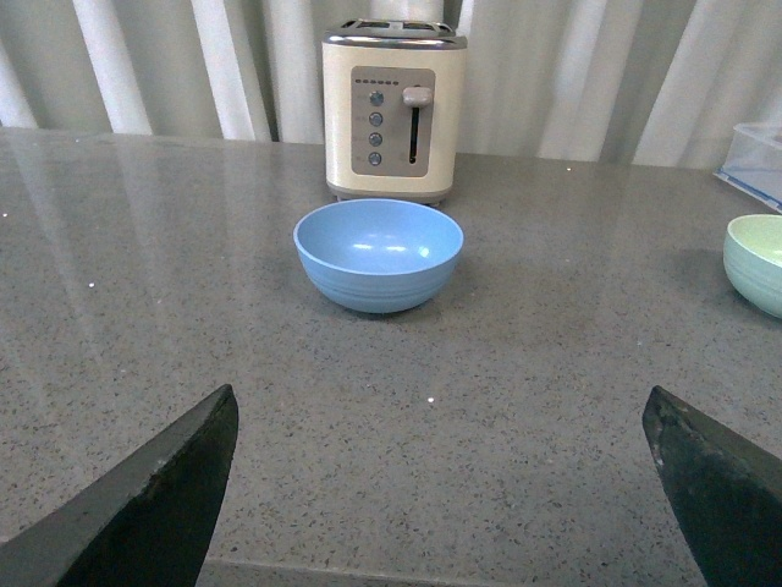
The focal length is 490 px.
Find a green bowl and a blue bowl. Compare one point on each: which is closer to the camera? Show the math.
Green bowl: at (755, 263), depth ~ 37.9 cm
Blue bowl: at (379, 254), depth ~ 44.9 cm
Compare the depths: 37.9 < 44.9
Answer: green bowl
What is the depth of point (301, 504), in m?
0.243
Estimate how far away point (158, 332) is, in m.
0.357
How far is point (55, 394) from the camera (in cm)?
30.0
